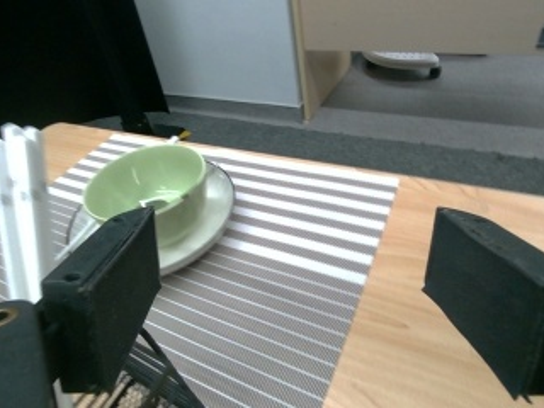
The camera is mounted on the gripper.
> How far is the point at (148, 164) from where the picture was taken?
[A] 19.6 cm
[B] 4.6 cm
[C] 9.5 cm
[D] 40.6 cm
D
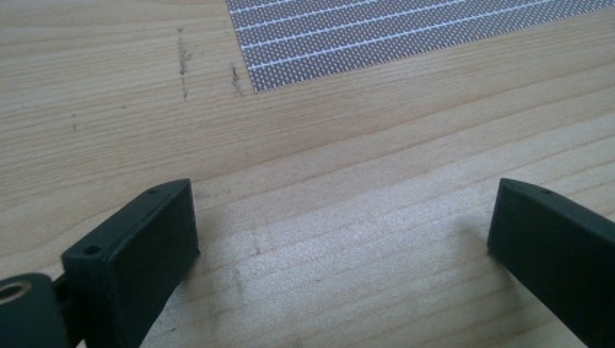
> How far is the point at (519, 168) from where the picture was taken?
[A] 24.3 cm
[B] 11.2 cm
B
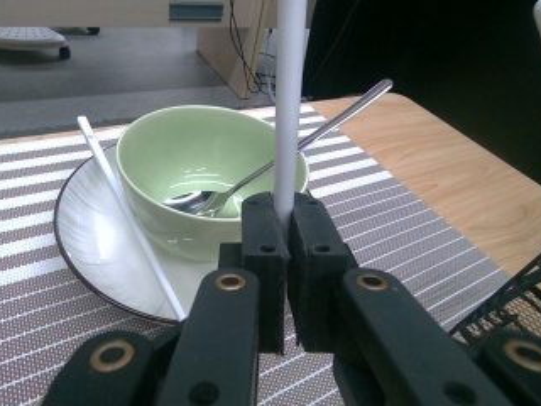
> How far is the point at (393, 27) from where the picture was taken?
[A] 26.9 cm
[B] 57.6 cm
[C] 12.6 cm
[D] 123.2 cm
D
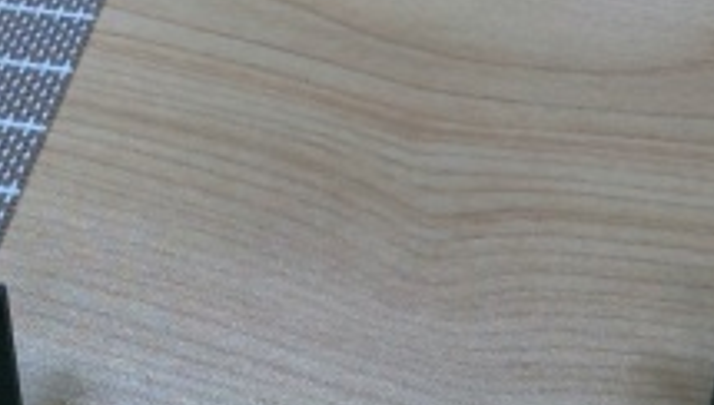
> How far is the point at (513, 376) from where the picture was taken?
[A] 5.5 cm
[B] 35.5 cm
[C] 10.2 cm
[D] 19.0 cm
C
